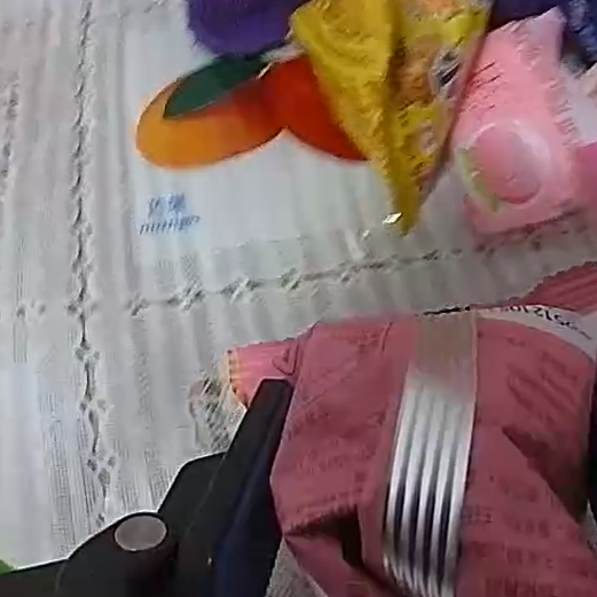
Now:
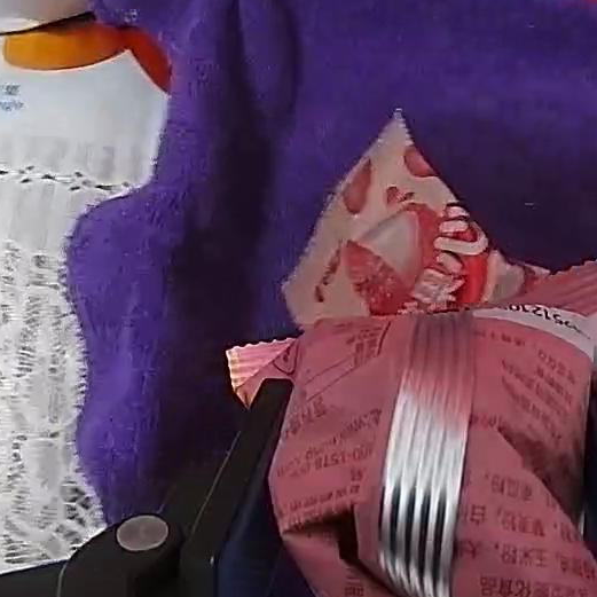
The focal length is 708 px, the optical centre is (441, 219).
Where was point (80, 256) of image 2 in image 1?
out of view
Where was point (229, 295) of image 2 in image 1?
out of view
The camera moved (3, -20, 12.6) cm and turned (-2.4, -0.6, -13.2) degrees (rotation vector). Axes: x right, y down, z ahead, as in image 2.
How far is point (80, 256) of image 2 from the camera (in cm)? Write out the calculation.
In image 1: out of view, so can't triangulate
Depth by eye ≈ 13.8 cm
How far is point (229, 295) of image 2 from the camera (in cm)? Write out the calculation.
In image 1: out of view, so can't triangulate
Depth by eye ≈ 15.5 cm
